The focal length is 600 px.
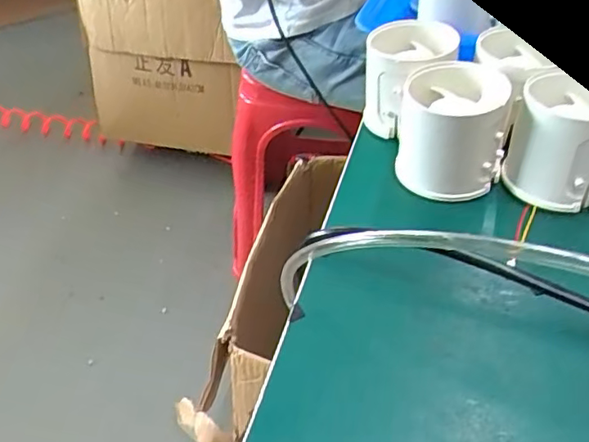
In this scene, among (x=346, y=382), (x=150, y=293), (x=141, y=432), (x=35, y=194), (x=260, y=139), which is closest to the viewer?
(x=346, y=382)

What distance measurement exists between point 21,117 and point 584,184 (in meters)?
1.772

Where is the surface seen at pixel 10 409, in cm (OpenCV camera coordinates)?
(-50.3, 33.4, 105.4)

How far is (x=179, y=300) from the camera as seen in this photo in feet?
4.108

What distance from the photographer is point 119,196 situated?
58.99 inches

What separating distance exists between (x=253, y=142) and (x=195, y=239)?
0.378 metres

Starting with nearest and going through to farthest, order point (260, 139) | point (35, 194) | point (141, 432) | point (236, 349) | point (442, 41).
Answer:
1. point (442, 41)
2. point (236, 349)
3. point (141, 432)
4. point (260, 139)
5. point (35, 194)

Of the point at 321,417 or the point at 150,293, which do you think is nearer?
the point at 321,417

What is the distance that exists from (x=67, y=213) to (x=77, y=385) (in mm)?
591

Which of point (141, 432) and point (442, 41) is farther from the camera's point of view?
point (141, 432)

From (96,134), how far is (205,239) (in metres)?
0.491

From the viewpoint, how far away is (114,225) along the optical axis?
4.807 feet

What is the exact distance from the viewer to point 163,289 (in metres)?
1.304

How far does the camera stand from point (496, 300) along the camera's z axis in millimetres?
260

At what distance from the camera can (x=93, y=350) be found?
121.2 cm

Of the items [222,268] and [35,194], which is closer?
[222,268]

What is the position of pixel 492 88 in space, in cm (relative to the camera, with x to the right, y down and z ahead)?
(10.3, -6.9, 31.2)

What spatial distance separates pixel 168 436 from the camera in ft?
3.219

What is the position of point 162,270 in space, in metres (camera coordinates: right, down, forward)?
(-0.302, 0.113, 1.363)

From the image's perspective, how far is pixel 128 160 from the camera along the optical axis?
64.28 inches

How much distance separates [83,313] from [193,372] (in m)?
0.365

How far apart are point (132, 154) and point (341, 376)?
1.436 m

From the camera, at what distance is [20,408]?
1.060 meters
